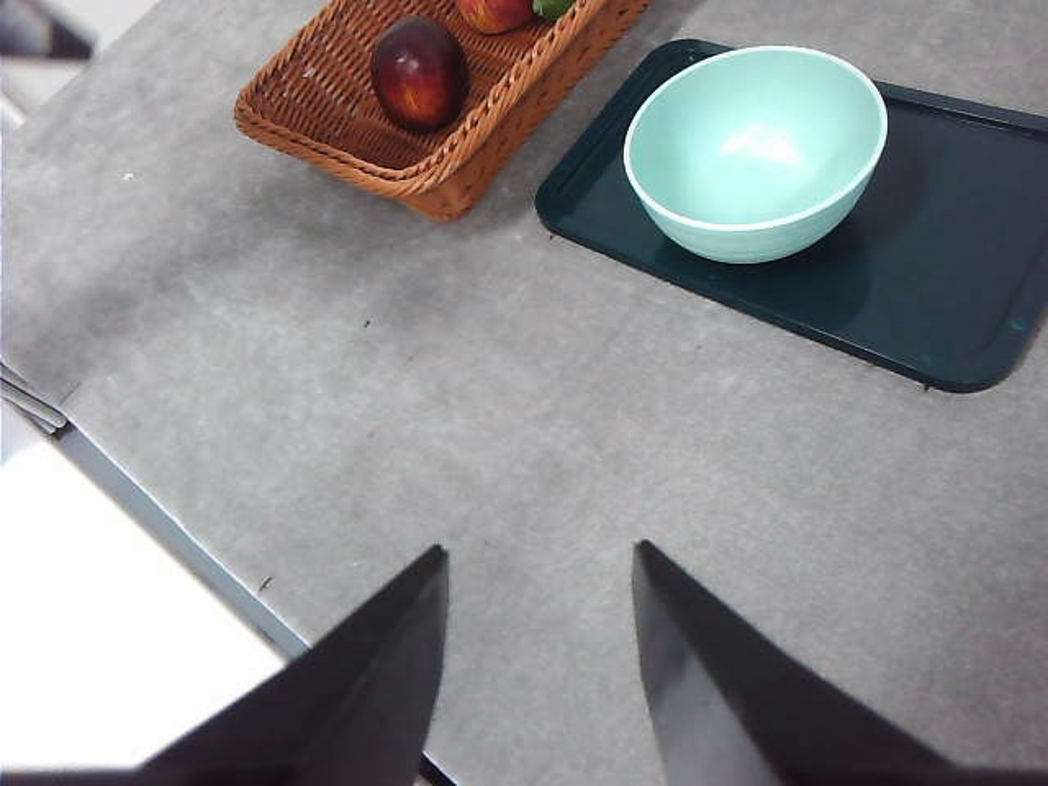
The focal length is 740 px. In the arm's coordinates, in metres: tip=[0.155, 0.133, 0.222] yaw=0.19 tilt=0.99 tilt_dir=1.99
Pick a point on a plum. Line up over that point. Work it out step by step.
Plum: at (421, 72)
Where the gripper would land: (704, 745)
Gap right in the picture ≈ -0.120 m
Gap up in the picture ≈ 0.372 m
Picture right, in the arm's axes = (cos(yaw), sin(yaw)) = (cos(0.19), sin(0.19)) = (0.982, 0.189)
Picture up, in the arm's axes = (-sin(yaw), cos(yaw)) = (-0.189, 0.982)
Move = gap right × picture right + gap up × picture up = -0.120 × (0.982, 0.189) + 0.372 × (-0.189, 0.982) = (-0.188, 0.343) m
Target = tip + move = (0.155, 0.133) + (-0.188, 0.343) = (-0.033, 0.476) m
Distance to move = √((-0.188)² + 0.343²) = 0.391 m
Already lined up (within 0.02 m)? 0.391 ≥ 0.02, so no
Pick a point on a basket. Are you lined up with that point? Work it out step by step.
Basket: at (469, 156)
Where the gripper would land: (704, 745)
Gap right in the picture ≈ -0.086 m
Gap up in the picture ≈ 0.292 m
Picture right, in the arm's axes = (cos(yaw), sin(yaw)) = (cos(0.19), sin(0.19)) = (0.982, 0.189)
Picture up, in the arm's axes = (-sin(yaw), cos(yaw)) = (-0.189, 0.982)
Move = gap right × picture right + gap up × picture up = -0.086 × (0.982, 0.189) + 0.292 × (-0.189, 0.982) = (-0.140, 0.270) m
Target = tip + move = (0.155, 0.133) + (-0.140, 0.270) = (0.015, 0.403) m
Distance to move = √((-0.140)² + 0.270²) = 0.304 m
Lined up (within 0.02 m)? 0.304 ≥ 0.02, so no
